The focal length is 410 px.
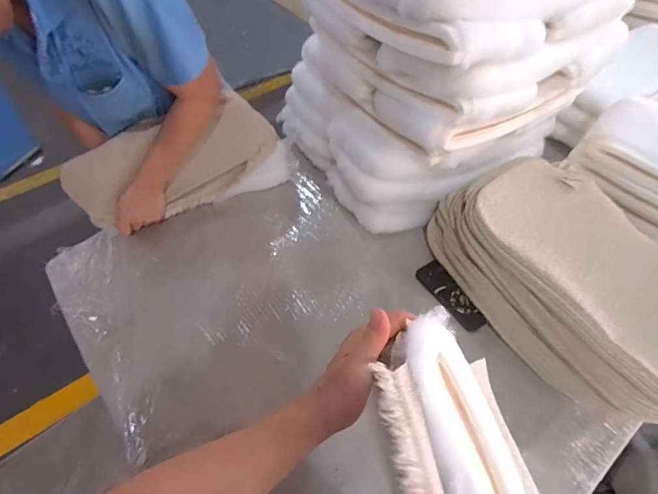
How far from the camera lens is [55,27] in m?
0.588

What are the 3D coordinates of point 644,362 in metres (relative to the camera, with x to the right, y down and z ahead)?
(0.446, 0.164, 0.587)

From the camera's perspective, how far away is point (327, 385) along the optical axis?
0.400 m

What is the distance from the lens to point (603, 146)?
0.805m

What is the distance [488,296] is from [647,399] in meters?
0.268

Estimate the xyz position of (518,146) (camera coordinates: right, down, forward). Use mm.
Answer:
(400, -212, 873)

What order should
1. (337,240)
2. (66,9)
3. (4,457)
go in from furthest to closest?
(4,457) → (337,240) → (66,9)

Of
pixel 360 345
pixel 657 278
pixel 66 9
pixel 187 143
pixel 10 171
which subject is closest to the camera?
pixel 360 345

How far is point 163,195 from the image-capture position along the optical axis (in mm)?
931

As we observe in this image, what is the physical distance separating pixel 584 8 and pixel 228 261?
778 millimetres

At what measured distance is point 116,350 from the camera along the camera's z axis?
2.508 ft

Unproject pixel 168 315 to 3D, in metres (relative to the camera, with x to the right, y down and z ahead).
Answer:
(-0.313, 0.133, 0.809)

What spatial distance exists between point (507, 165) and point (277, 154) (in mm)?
501

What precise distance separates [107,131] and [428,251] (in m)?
0.704

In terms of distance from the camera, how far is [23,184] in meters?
2.112

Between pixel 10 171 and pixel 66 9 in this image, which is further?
pixel 10 171

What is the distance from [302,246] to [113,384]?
1.488 ft

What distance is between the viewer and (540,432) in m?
0.686

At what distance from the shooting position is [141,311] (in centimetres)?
81.6

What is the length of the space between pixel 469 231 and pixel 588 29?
38.6cm

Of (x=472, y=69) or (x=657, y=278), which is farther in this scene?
(x=657, y=278)

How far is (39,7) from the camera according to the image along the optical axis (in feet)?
1.891

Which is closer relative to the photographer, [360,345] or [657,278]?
[360,345]
